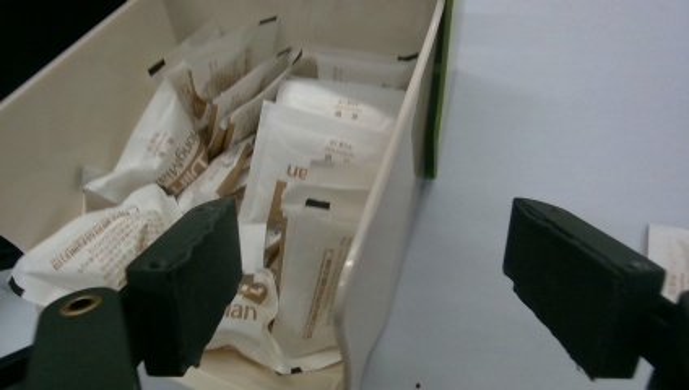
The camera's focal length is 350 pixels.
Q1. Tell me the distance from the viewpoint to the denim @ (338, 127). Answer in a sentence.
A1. The camera can't see the denim from here.

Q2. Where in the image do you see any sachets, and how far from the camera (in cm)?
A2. (317, 155), 14.2 cm

